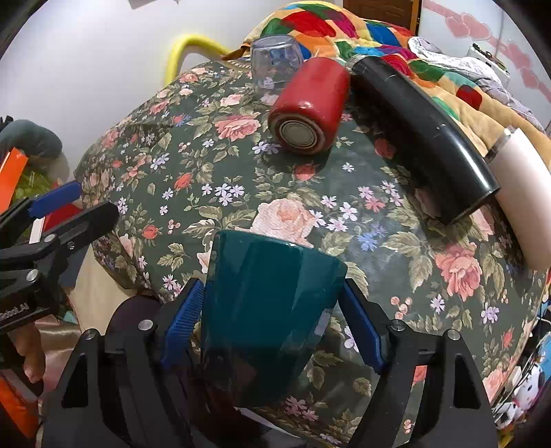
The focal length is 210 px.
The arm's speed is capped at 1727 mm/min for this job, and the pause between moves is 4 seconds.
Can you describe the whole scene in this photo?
Two black gripper fingers are around a dark teal, cup-like object above a floral surface. Farther back are clear, red, black and pale cup-like objects, with a colourful patterned cloth behind them. Part of a person's hand and some black and blue equipment can be seen on the left.
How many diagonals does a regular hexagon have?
A regular hexagon has nine diagonals.
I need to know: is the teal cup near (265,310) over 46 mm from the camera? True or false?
true
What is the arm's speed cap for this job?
The arm's speed is capped at 1727 mm/min.
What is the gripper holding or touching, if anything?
A dark teal cup-like object
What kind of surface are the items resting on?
A dark floral-patterned surface
